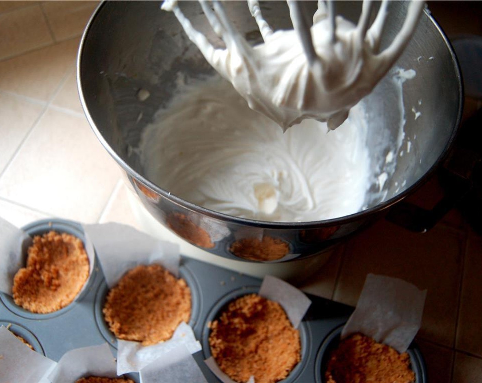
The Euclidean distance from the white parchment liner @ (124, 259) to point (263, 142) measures 13.4 cm.
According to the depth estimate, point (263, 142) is 51.8 cm from the camera.
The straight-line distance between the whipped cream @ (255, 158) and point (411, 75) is 12.6 cm.
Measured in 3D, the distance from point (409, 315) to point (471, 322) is 5.6 cm.
